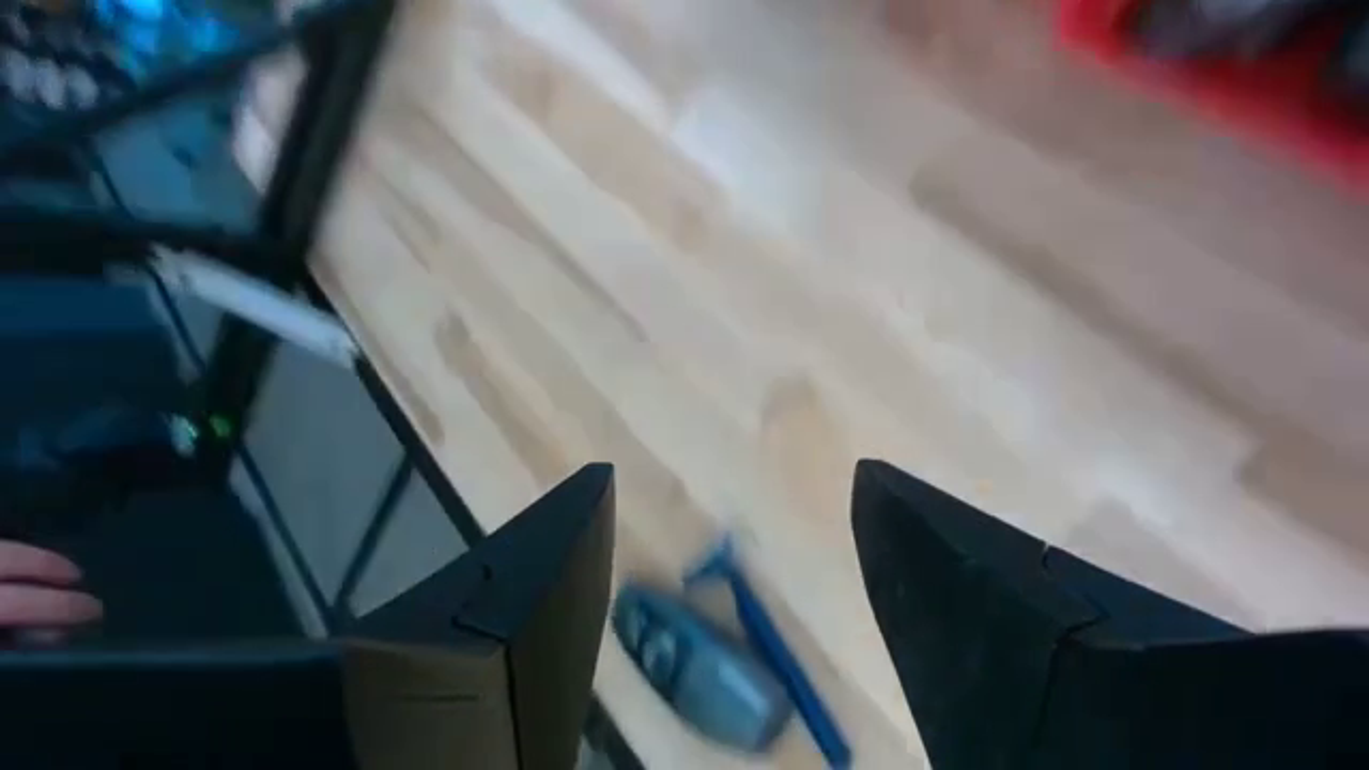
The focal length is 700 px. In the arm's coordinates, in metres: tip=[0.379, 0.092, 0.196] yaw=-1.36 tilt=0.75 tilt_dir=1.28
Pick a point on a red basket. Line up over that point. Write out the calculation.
Red basket: at (1252, 105)
Spot straight below the gripper: (1045, 422)
Error right in the picture ≈ 0.060 m
Error up in the picture ≈ 0.091 m
Picture right, in the arm's axes = (cos(yaw), sin(yaw)) = (cos(-1.36), sin(-1.36)) = (0.209, -0.978)
Picture up, in the arm's axes = (-sin(yaw), cos(yaw)) = (0.978, 0.209)
Move = error right × picture right + error up × picture up = 0.060 × (0.209, -0.978) + 0.091 × (0.978, 0.209) = (0.102, -0.040) m
Goal = tip + move = (0.379, 0.092) + (0.102, -0.040) = (0.481, 0.052) m
Length of the move = √(0.102² + (-0.040)²) = 0.110 m
Lined up before the move (within 0.02 m)? 0.110 ≥ 0.02, so no
